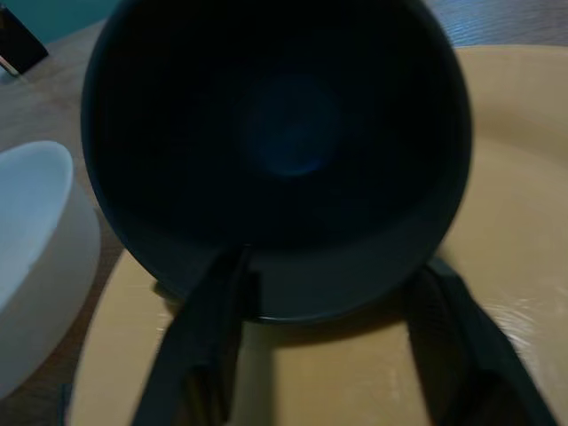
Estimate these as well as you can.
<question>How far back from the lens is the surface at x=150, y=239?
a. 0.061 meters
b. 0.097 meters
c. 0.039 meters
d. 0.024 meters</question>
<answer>b.</answer>
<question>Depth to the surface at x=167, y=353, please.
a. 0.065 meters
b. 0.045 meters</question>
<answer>a.</answer>
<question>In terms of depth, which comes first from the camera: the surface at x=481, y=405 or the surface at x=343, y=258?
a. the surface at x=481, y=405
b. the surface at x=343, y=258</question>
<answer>a.</answer>
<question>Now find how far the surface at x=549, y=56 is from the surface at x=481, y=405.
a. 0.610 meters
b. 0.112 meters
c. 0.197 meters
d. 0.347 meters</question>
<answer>b.</answer>
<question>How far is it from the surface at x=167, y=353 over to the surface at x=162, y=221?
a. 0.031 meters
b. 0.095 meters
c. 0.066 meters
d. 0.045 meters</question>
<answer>d.</answer>
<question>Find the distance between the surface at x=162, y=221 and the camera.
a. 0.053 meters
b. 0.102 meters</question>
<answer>b.</answer>
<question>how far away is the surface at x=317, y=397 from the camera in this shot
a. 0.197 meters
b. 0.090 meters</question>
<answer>b.</answer>
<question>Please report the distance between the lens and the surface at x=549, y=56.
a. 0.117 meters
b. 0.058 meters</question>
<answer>a.</answer>
